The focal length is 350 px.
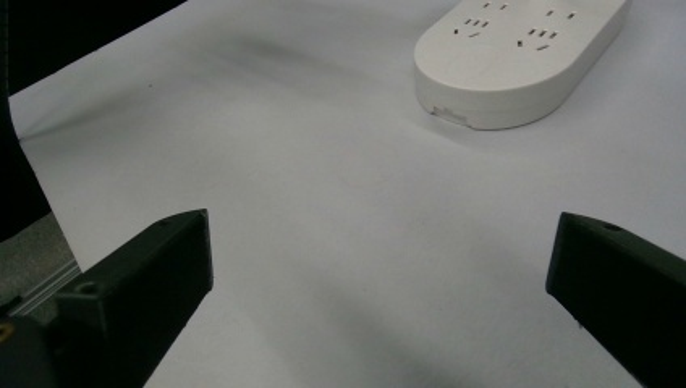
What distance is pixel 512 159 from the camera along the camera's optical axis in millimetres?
200

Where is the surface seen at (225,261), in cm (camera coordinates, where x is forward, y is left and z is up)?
(20.7, 6.9, -4.0)

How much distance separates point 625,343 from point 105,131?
0.399 meters

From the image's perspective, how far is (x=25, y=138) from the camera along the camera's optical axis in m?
0.366

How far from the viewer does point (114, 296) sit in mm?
60

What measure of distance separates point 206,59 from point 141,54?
0.394 ft

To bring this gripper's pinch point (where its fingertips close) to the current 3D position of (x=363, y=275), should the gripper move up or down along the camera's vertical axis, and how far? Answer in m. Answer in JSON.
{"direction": "down", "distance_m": 0.035}

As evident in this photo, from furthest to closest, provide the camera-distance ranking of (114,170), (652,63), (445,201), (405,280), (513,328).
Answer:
(114,170) → (652,63) → (445,201) → (405,280) → (513,328)

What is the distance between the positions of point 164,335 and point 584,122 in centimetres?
23.2

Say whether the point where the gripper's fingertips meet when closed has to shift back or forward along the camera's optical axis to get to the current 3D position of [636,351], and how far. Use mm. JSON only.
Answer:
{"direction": "back", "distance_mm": 49}

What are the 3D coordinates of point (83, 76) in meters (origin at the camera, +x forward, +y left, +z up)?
(0.433, 0.321, 0.145)

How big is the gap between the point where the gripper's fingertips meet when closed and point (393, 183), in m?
0.102

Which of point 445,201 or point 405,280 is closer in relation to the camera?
point 405,280

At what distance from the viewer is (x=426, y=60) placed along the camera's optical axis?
0.743 feet

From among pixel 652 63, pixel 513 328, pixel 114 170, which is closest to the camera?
pixel 513 328

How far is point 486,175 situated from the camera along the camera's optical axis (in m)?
0.198

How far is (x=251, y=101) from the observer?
30.6 centimetres

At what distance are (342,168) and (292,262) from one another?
70 mm

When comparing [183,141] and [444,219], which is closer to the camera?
[444,219]

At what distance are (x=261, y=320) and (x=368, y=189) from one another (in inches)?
3.71

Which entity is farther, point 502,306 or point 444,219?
point 444,219

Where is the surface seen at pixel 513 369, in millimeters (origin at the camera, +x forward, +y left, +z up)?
(138, -68, -70)

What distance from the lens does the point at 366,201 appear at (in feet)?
0.681

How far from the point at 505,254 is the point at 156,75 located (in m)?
0.393

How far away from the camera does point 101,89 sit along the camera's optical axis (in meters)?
0.398

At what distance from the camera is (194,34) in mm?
431

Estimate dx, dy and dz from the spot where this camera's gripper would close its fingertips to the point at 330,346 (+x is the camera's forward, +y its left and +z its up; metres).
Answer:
(0.049, 0.014, -0.064)
